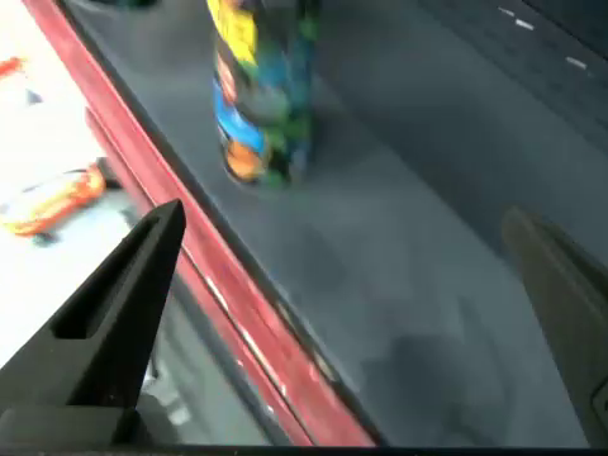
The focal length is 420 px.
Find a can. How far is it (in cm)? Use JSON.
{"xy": [264, 29], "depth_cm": 19.0}
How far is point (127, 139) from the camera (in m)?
0.325
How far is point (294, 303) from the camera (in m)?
0.260
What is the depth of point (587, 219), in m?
0.325
